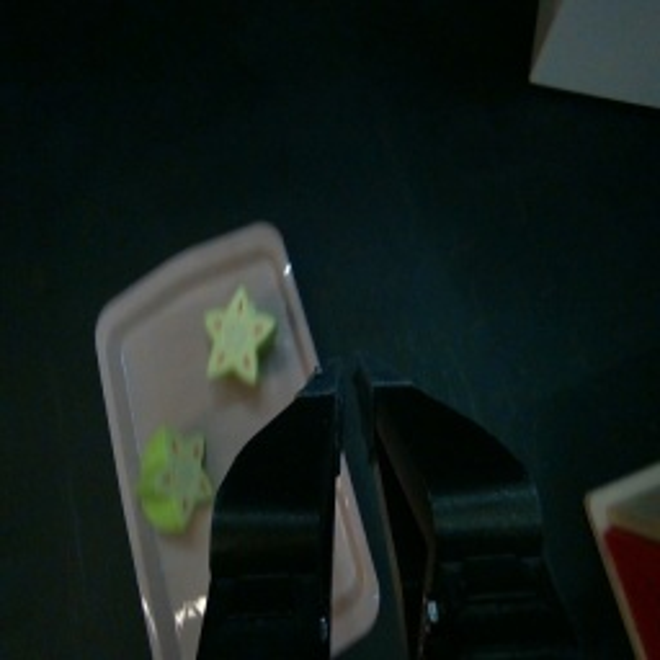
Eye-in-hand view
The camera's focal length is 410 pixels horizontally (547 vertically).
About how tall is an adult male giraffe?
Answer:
An adult male giraffe is about 5 to 5.5 metres tall.
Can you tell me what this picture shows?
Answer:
A black gripper is over a dark surface, beside a pale pinkish tray holding two green star-faced pieces, with parts of a whitish object and a red-and-cream object at the right edge.
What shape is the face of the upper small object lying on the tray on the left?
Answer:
A six-pointed star
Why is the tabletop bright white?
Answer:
It isn't; it's very dark.
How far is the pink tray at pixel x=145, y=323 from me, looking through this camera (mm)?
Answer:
about 294 mm
